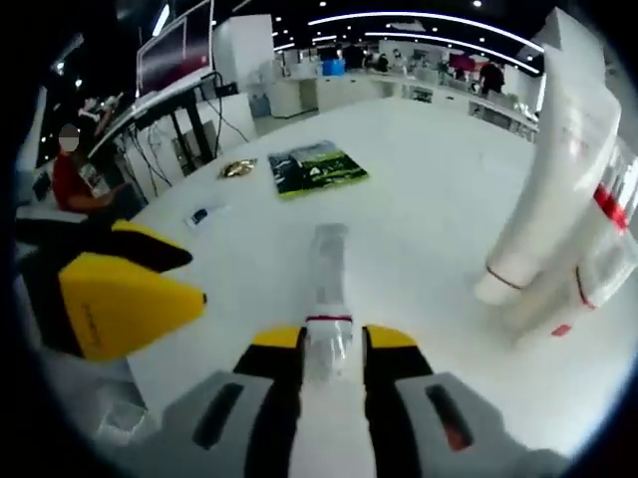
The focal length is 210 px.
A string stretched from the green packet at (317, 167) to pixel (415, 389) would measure 11.3 inches.
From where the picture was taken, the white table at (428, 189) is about 9.8 inches away.
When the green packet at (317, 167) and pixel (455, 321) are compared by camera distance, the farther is the green packet at (317, 167).
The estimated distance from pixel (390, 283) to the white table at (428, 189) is 6.1 inches.
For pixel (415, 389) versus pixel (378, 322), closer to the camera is pixel (415, 389).
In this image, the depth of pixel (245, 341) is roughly 5.1 inches.
